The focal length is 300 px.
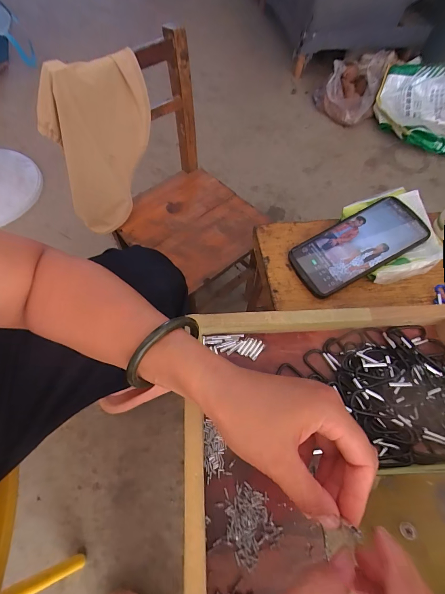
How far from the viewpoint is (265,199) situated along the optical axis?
1.172 metres

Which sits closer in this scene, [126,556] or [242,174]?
[126,556]

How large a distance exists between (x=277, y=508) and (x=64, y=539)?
2.101ft

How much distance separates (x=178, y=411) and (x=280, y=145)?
3.783 ft

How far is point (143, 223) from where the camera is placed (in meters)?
0.668

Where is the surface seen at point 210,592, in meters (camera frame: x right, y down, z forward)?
(-0.009, 0.231, 0.232)

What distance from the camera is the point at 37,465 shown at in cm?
70.2

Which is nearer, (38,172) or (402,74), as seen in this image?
(38,172)

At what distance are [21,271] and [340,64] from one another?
1.759 meters

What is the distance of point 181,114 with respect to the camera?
25.26 inches

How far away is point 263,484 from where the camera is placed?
26.9cm

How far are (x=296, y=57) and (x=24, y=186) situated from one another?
1.431 meters

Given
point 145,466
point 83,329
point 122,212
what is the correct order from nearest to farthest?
point 83,329 < point 122,212 < point 145,466

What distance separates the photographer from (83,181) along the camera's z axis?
1.854ft

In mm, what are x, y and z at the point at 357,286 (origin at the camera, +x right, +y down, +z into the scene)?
(175, -14, 383)

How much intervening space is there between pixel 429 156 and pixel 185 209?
4.315 feet

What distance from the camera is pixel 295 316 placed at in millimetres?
313

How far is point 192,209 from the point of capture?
0.688 metres

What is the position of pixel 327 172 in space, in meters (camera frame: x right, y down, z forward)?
(0.457, -0.543, 1.296)

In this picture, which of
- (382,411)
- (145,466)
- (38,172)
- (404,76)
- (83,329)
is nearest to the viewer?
(83,329)

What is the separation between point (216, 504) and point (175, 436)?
0.520 m

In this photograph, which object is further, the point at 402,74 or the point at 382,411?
the point at 402,74

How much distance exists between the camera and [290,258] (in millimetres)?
393
